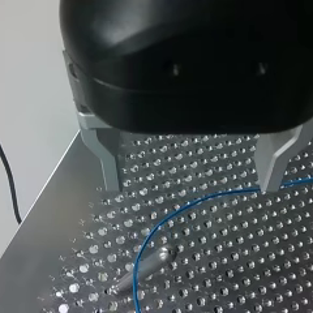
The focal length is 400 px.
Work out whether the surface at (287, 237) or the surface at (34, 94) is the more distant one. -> the surface at (34, 94)
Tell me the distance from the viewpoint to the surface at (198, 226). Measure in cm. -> roughly 43.3 centimeters
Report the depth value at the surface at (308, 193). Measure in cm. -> roughly 48.9 centimeters
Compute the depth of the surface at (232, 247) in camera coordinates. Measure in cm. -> roughly 43.1 centimeters
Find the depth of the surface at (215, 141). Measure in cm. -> roughly 48.3 centimeters
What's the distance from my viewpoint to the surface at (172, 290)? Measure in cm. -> roughly 39.4 centimeters
